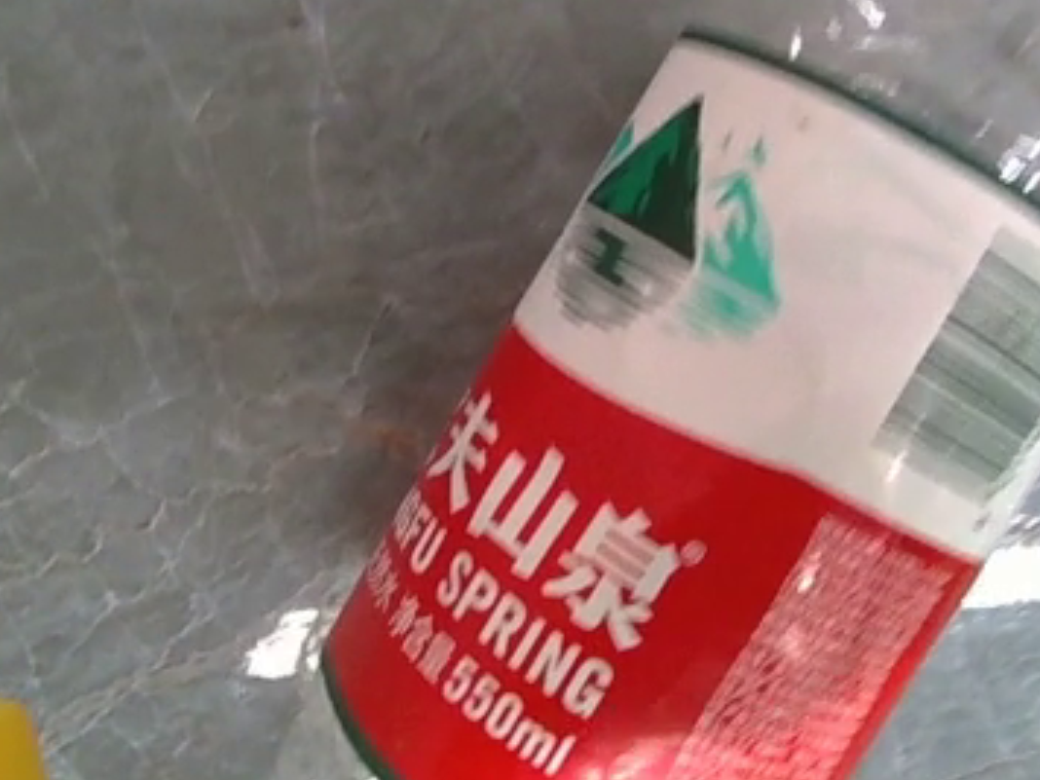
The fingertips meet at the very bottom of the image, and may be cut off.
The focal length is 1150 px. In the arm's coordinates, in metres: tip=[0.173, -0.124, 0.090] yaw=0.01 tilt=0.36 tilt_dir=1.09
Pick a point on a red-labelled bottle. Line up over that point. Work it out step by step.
Red-labelled bottle: pixel (685, 626)
Going straight down, the gripper lands at: (568, 630)
Offset right in the picture: about 0.012 m
Offset up in the picture: about 0.000 m
Picture right, in the arm's axes = (cos(yaw), sin(yaw)) = (cos(0.01), sin(0.01)) = (1.000, 0.010)
Picture up, in the arm's axes = (-sin(yaw), cos(yaw)) = (-0.010, 1.000)
Move = offset right * picture right + offset up * picture up = 0.012 * (1.000, 0.010) + 0.000 * (-0.010, 1.000) = (0.012, 0.000) m
New position = tip + move = (0.173, -0.124) + (0.012, 0.000) = (0.185, -0.124) m
Length of the move = sqrt(0.012^2 + 0.000^2) = 0.012 m
Lined up to begin with (within 0.02 m)? 0.012 < 0.02, so yes
